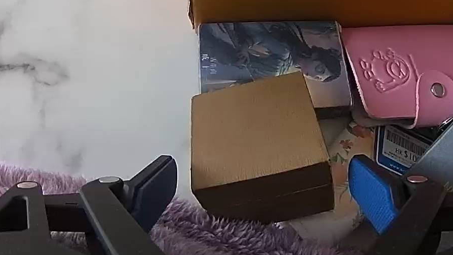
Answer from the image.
The brown box at pixel (259, 155) has a width of 6 cm.
The range from the camera to the brown box at pixel (259, 155) is 15 cm.
When the purple fluffy rug at pixel (192, 235) and the pink wallet are compared by distance to the camera, the closer is the purple fluffy rug.
